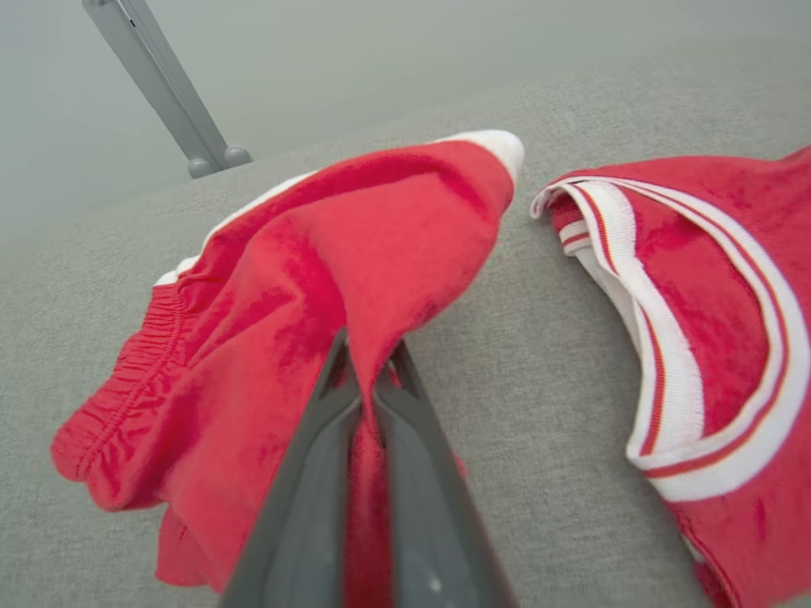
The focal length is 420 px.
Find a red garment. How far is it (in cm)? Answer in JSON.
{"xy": [354, 250], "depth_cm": 10.1}
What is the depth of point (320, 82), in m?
0.595
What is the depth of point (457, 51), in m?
0.567
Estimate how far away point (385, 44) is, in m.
0.559
